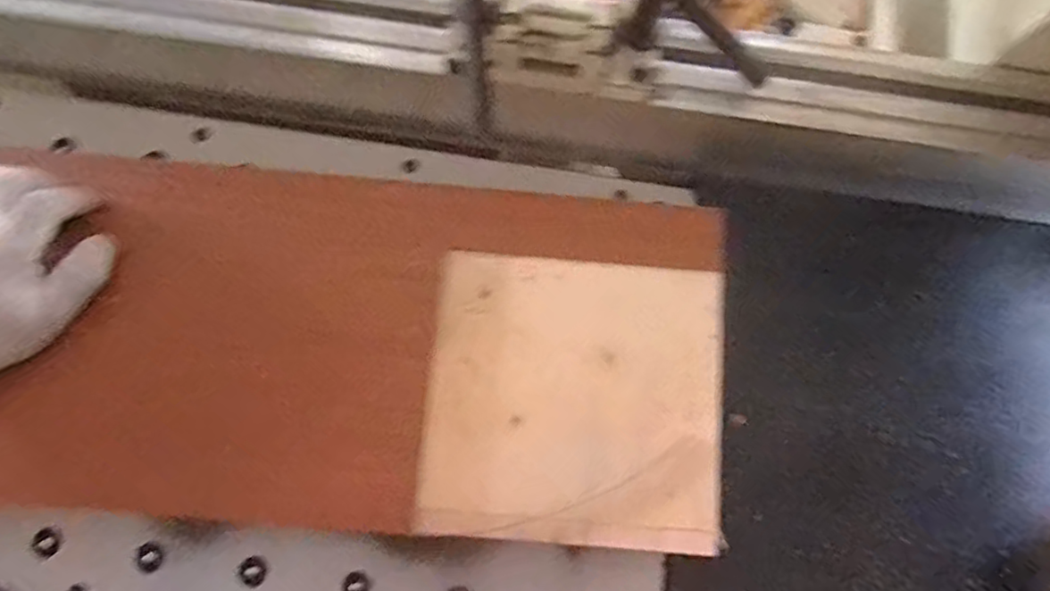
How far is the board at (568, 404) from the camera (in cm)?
47.6
